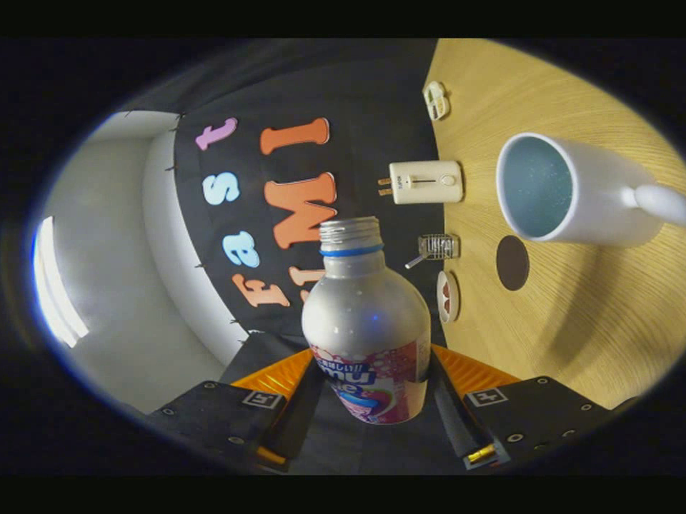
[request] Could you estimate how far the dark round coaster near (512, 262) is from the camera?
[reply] The depth of the dark round coaster near (512, 262) is 28.3 centimetres.
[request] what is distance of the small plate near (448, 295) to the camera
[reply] From the lens, the small plate near (448, 295) is about 66.5 centimetres away.
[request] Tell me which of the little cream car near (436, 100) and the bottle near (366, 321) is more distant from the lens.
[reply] Between the little cream car near (436, 100) and the bottle near (366, 321), the greater distance from the camera belongs to the little cream car.
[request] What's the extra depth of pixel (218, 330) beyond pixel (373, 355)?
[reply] How much farther pixel (218, 330) is than pixel (373, 355) from the camera: 160.9 centimetres.
